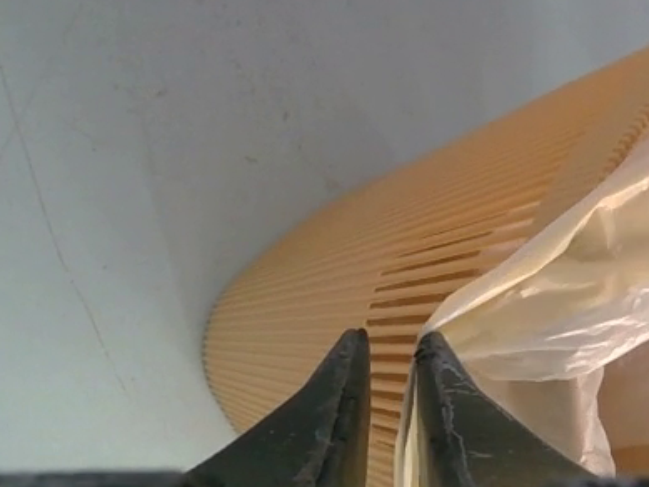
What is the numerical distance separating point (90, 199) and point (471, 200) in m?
0.239

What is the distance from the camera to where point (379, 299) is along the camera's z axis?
0.238 meters

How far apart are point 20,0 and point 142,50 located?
6.4 cm

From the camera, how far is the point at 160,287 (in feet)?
1.335

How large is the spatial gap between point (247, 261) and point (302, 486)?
363mm

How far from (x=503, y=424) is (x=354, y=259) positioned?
18.5cm

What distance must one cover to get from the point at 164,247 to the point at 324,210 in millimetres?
92

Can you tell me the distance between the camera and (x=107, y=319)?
39.2cm

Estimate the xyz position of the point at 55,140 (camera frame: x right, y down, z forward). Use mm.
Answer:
(-138, -53, 390)

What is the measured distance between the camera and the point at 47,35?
1.291 ft

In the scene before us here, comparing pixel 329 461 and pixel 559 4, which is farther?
pixel 559 4

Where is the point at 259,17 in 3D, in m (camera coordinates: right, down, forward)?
(-0.039, -0.140, 0.453)

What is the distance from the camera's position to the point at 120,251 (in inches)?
15.70

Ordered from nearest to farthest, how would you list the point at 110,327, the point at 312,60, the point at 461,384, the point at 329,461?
1. the point at 329,461
2. the point at 461,384
3. the point at 110,327
4. the point at 312,60

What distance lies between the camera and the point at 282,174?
449 mm

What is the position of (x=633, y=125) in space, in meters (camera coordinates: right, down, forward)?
(0.081, -0.031, 0.180)

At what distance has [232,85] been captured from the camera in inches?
17.29

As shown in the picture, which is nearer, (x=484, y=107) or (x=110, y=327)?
(x=110, y=327)

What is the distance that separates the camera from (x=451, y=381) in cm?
10.9

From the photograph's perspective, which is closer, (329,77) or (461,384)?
(461,384)

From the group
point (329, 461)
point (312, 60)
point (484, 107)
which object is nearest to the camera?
point (329, 461)

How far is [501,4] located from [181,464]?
407mm

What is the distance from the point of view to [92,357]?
0.387 metres
